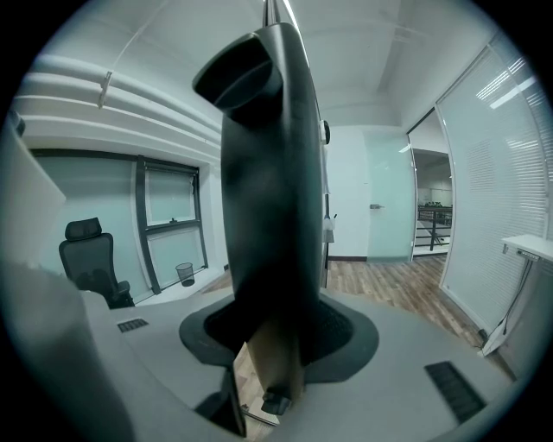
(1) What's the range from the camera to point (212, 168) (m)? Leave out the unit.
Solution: 1.859
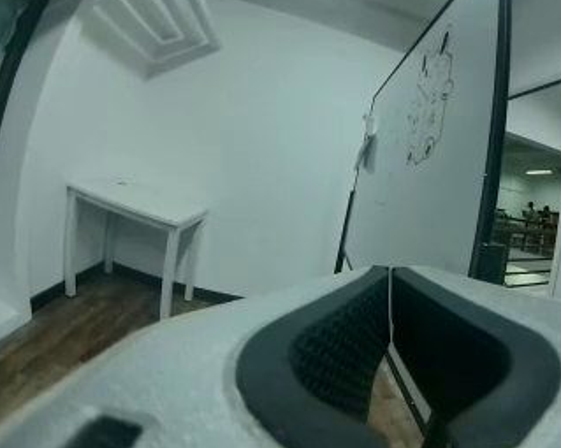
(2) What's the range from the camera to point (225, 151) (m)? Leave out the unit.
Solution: 2.181
